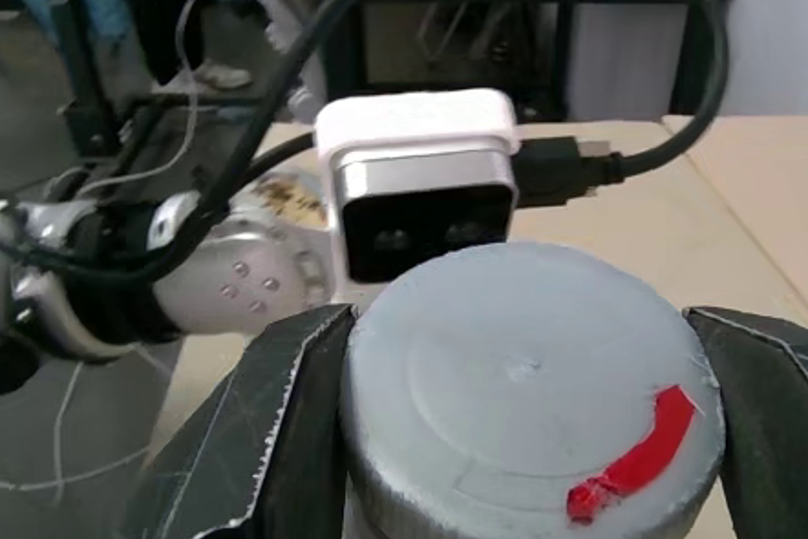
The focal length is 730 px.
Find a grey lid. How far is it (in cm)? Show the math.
Position in the image: (523, 412)
Opposite edges: (344, 421), (722, 421)
Apparent size = 722 - 344 = 378 px
Physical size ~ 4.3 cm
Distance from the camera = focal length * physical size / apparent size = 730 * 4.3 / 378 = 8.3 cm
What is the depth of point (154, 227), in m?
0.271
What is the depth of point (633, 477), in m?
0.077
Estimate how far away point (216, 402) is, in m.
0.071
